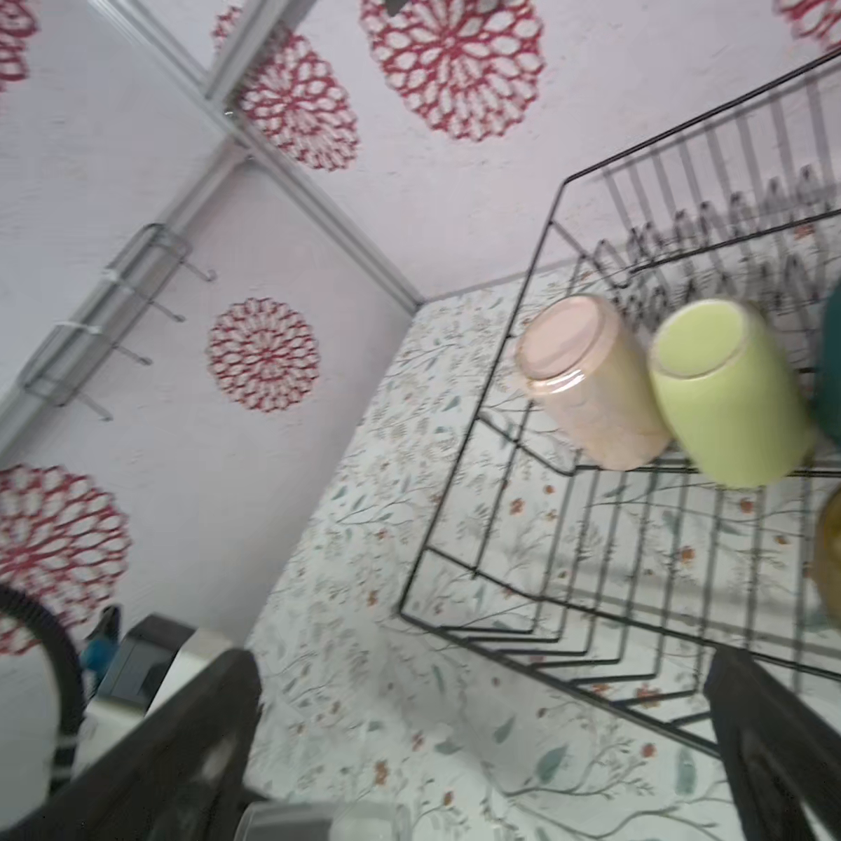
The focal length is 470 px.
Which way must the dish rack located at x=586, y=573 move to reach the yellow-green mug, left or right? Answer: Right
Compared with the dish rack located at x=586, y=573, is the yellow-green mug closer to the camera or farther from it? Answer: Closer
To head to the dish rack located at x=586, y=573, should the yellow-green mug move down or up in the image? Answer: Down
